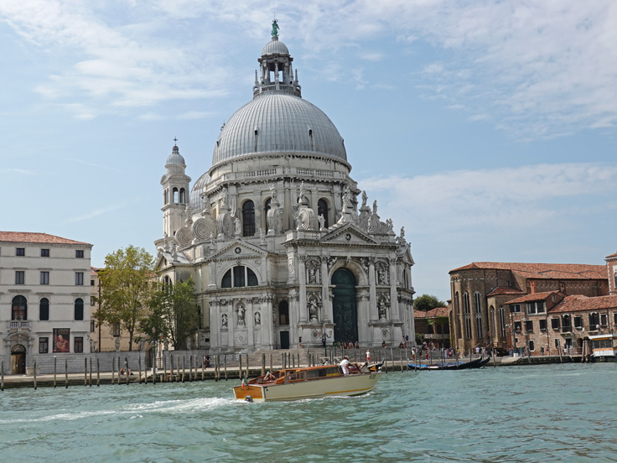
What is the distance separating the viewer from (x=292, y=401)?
27.8 m

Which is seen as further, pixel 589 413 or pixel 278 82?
pixel 278 82

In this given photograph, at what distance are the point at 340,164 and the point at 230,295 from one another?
14.8 meters

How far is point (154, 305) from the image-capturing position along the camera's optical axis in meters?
51.0

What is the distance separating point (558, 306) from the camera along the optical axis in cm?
6257

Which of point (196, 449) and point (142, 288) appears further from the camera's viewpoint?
point (142, 288)

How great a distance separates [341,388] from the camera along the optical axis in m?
29.1

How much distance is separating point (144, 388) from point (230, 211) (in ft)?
83.0

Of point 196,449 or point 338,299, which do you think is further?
point 338,299

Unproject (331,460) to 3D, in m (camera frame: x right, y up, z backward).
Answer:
(0.47, -4.66, -16.25)

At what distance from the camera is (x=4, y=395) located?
32647mm

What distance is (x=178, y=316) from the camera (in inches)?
2080

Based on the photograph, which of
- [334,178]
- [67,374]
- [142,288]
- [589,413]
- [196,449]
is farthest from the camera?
[334,178]

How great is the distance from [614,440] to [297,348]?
35.6 metres

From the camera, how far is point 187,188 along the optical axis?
7253 cm

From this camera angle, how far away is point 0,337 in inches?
1727

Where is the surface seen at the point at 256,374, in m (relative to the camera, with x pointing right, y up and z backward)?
(-2.76, -7.53, -42.07)

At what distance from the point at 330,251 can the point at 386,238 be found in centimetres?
479

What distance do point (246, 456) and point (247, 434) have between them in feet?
9.95

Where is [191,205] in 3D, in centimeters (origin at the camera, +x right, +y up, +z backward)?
(-1092, 239, -7447)

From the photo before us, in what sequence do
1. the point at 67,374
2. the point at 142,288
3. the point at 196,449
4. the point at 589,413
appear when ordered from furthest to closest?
1. the point at 142,288
2. the point at 67,374
3. the point at 589,413
4. the point at 196,449

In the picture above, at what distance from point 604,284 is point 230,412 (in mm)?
53864

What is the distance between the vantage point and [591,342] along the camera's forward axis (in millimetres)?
58739
